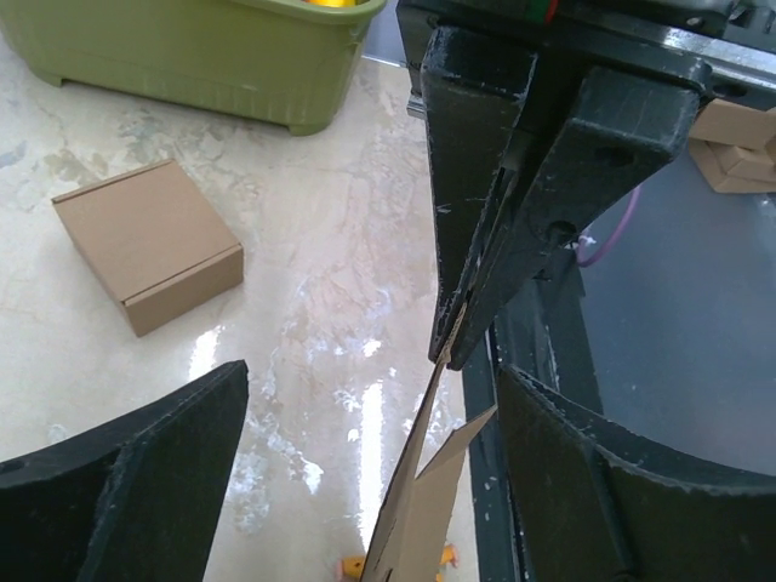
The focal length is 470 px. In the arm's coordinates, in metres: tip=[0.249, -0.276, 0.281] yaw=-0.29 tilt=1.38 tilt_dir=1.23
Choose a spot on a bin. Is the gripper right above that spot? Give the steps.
Bin: pixel (273, 61)
Where the gripper would land: (298, 493)
Error right in the image ~ -0.069 m
Error up in the image ~ 0.370 m
Image right, in the arm's axes = (cos(yaw), sin(yaw)) = (cos(-0.29), sin(-0.29)) = (0.958, -0.286)
Image up, in the arm's axes = (-sin(yaw), cos(yaw)) = (0.286, 0.958)
Move = error right * image right + error up * image up = -0.069 * (0.958, -0.286) + 0.370 * (0.286, 0.958) = (0.040, 0.374) m
Goal = tip + move = (0.249, -0.276) + (0.040, 0.374) = (0.289, 0.098) m
Distance to move = sqrt(0.040**2 + 0.374**2) = 0.376 m
Lined up (within 0.02 m)? 0.376 >= 0.02, so no
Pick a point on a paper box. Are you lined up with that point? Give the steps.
Paper box: pixel (424, 494)
Where the gripper would land: (298, 493)
Error right in the image ~ 0.050 m
Error up in the image ~ -0.022 m
Image right, in the arm's axes = (cos(yaw), sin(yaw)) = (cos(-0.29), sin(-0.29)) = (0.958, -0.286)
Image up, in the arm's axes = (-sin(yaw), cos(yaw)) = (0.286, 0.958)
Move = error right * image right + error up * image up = 0.050 * (0.958, -0.286) + (-0.022) * (0.286, 0.958) = (0.042, -0.035) m
Goal = tip + move = (0.249, -0.276) + (0.042, -0.035) = (0.291, -0.311) m
Distance to move = sqrt(0.042**2 + (-0.035)**2) = 0.055 m
Lined up (within 0.02 m)? 0.055 >= 0.02, so no
